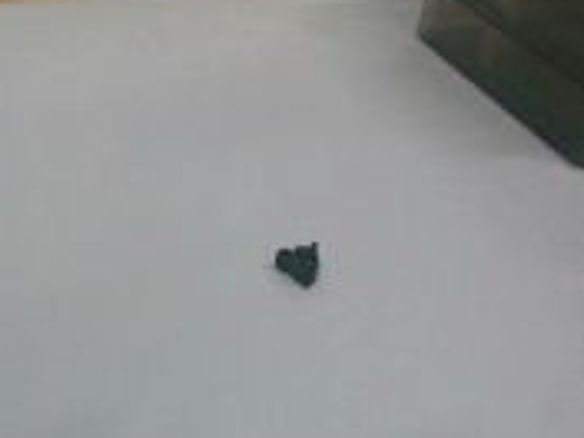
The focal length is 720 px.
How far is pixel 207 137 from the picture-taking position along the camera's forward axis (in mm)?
315

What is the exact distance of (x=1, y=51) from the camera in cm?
34.9

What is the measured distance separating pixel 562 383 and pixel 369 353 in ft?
0.195

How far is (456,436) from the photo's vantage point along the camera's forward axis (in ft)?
0.715

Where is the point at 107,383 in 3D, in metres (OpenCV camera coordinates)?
(-0.055, 0.048, 0.212)

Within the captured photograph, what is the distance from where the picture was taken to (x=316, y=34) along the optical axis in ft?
1.336

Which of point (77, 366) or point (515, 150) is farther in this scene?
point (515, 150)

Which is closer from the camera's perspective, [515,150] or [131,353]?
[131,353]

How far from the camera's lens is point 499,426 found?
0.223 m

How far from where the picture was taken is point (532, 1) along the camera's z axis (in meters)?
0.337

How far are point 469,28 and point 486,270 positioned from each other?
156 millimetres

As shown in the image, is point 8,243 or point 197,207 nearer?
point 8,243

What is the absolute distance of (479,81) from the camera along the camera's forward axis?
37.8cm

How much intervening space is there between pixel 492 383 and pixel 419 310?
0.107 feet

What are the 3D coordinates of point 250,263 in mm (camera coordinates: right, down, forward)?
(-16, 16, 259)

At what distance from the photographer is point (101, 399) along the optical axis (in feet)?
0.680

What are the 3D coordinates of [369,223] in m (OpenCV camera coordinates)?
(0.029, 0.001, 0.286)

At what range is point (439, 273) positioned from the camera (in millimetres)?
270

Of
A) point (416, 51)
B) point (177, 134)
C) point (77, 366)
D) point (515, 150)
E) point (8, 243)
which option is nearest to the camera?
point (77, 366)

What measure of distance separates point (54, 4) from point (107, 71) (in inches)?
3.24

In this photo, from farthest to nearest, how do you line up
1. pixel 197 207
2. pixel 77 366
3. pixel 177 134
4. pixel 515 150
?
pixel 515 150 > pixel 177 134 > pixel 197 207 > pixel 77 366

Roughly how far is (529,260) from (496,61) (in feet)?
0.412

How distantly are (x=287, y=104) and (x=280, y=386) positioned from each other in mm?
162
